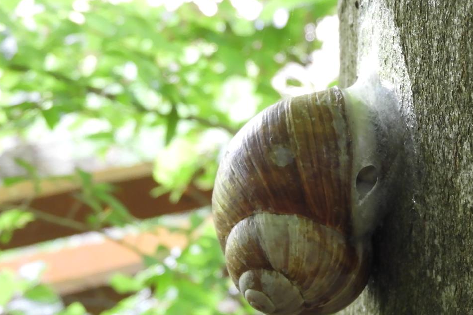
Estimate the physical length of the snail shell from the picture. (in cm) 4.0 centimeters
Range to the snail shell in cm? 15.2 centimeters
